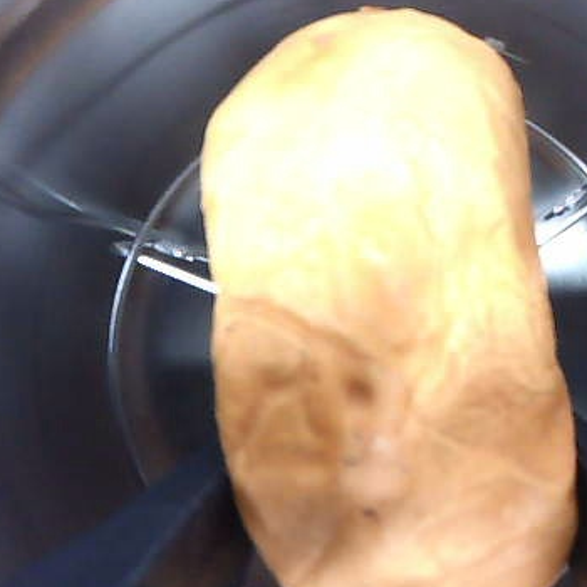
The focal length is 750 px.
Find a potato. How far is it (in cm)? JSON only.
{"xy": [393, 399], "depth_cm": 9.6}
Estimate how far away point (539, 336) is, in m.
0.10
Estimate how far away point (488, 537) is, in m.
0.10
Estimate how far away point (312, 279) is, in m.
0.10
